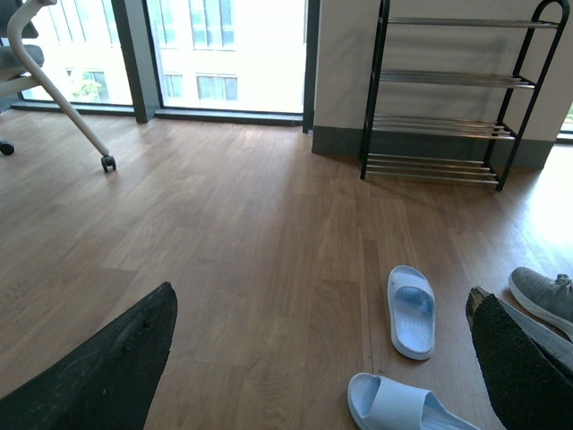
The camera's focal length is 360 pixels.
The point at x=382, y=229 lies at roughly 97.1 cm from the camera.
The camera sees the point at x=196, y=381 at a depth of 60.7 cm.
The range from the camera to the point at x=131, y=117 is 191.2 cm.
The photo places the point at x=323, y=17 at a depth of 116.3 cm.
Of the point at x=127, y=22 and the point at x=295, y=346, the one with the larger depth is the point at x=127, y=22.
The estimated distance from the point at x=196, y=381 to the point at x=323, y=17 is 112.6 cm.
The depth of the point at x=269, y=137 is 160.2 cm.
